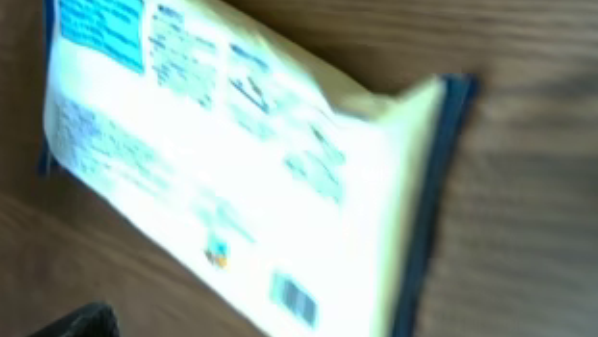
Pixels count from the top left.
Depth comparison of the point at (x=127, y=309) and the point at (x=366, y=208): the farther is the point at (x=127, y=309).
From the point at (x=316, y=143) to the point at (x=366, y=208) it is 3 cm.
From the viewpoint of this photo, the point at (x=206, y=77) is 23 cm away.
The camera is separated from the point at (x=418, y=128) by 19 cm.
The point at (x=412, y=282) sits 23 cm from the camera.
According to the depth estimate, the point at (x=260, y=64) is 21 cm from the camera.
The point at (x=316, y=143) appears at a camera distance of 20 cm.
